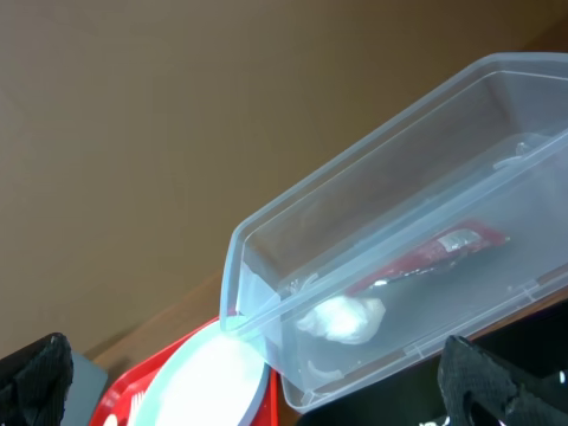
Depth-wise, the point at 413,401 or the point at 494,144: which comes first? The point at 413,401.
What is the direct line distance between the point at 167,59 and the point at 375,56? 0.290 m.
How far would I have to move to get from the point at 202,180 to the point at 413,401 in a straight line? 0.429 m.
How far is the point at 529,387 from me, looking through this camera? 0.070 m.
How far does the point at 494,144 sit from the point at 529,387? 0.386 m.
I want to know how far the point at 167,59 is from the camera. 0.508 m.
